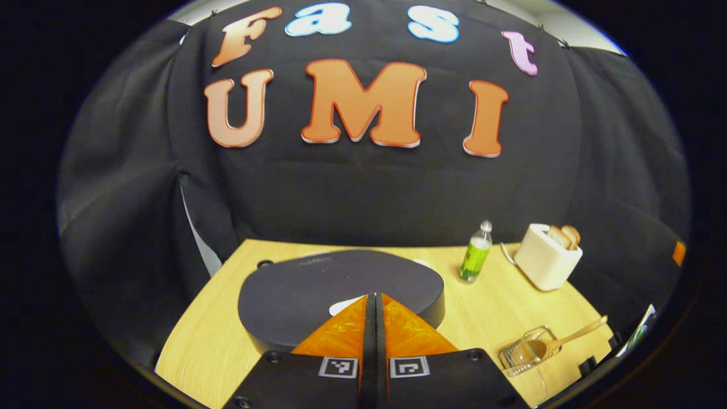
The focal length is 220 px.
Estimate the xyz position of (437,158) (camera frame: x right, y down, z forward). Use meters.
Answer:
(0.240, -0.172, 0.651)

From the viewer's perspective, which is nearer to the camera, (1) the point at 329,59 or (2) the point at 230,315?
(2) the point at 230,315

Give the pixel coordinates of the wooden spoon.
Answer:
[575,333]

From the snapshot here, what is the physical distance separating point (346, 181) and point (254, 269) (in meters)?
0.445

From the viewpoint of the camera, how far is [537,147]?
59.5cm

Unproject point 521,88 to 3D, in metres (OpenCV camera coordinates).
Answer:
(0.590, -0.507, 0.512)

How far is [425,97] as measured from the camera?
566mm

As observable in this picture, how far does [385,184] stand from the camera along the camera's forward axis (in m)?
0.690

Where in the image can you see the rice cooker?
(303, 288)

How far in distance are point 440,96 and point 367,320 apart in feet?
2.288

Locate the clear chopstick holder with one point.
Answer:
(523, 354)

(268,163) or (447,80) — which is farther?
(268,163)

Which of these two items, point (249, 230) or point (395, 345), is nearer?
point (395, 345)

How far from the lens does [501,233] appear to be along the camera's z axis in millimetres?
749

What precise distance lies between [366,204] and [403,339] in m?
0.638

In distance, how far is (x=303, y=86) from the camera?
21.81 inches

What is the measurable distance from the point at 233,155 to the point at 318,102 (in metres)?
0.398

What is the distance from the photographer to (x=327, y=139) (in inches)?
24.76

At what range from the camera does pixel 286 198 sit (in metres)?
0.733

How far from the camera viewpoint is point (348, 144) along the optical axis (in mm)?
636
